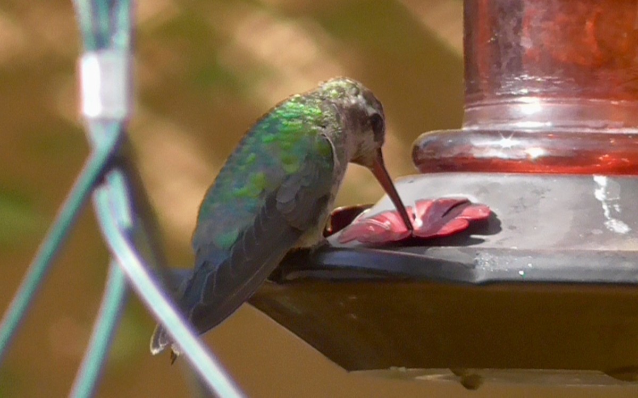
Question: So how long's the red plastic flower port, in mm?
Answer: Around 34 millimeters.

